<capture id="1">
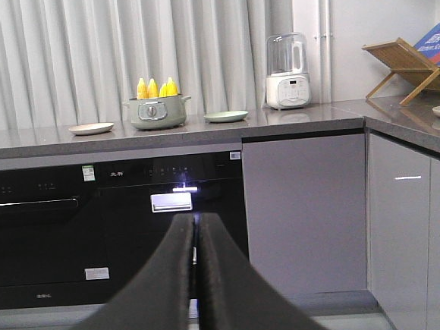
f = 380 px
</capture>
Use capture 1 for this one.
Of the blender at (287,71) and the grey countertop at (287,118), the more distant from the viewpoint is the blender.
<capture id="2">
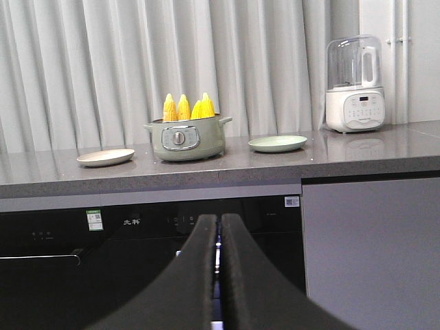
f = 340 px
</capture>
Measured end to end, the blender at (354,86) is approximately 0.36 meters.
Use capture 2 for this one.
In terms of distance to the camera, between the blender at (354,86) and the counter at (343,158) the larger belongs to the blender.
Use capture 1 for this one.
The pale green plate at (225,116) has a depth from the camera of 1.70 meters.
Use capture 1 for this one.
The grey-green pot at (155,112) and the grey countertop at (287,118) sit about 0.55 meters from each other.
